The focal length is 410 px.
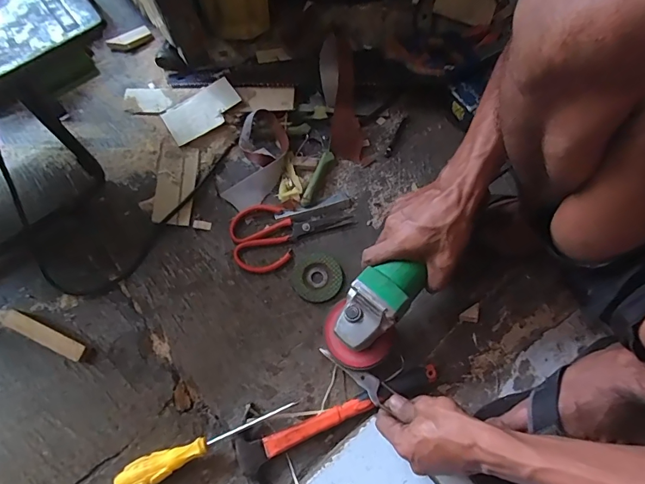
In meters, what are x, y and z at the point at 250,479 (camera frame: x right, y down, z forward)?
(-0.082, 0.272, 0.465)

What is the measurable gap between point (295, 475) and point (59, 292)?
0.384 m

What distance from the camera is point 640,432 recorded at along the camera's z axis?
44.5 cm

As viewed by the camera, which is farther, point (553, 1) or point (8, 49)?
point (8, 49)

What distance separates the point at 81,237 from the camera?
563 millimetres

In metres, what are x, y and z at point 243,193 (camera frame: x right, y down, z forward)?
(-0.115, -0.070, 0.593)

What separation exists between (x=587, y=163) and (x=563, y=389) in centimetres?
28.7

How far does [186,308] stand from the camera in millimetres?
544

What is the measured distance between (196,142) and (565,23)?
52.1cm

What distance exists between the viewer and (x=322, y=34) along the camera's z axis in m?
0.702

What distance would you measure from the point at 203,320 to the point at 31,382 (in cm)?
21.8

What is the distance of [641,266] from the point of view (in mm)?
385

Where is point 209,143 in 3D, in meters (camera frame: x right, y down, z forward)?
(-0.172, -0.150, 0.621)

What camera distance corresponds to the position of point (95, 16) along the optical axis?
399 mm

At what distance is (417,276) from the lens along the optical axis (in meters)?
0.463

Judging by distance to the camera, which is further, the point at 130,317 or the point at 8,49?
the point at 130,317

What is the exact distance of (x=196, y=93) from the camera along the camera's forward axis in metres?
0.647

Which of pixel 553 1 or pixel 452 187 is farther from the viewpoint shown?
pixel 452 187

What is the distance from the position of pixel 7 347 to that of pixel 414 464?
1.689ft

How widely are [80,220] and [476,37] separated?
0.692 m

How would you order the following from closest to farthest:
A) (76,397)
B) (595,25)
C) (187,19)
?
(595,25) → (76,397) → (187,19)

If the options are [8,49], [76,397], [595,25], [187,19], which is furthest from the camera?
[187,19]

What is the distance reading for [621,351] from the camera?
0.444m
